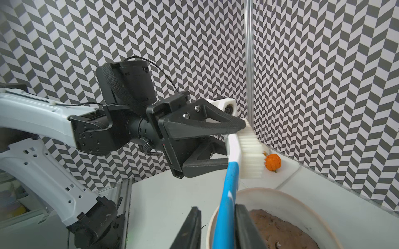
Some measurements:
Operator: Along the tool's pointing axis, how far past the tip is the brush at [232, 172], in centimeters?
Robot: 1.4
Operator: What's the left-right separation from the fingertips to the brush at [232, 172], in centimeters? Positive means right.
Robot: 1.2
